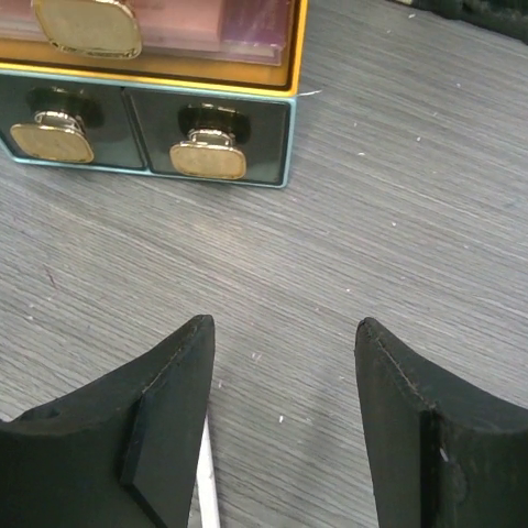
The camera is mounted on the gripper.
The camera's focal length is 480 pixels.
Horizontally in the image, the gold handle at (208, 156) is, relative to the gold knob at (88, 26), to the right.
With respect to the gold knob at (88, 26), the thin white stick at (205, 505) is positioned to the right in the frame.
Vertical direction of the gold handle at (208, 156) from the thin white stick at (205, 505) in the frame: up
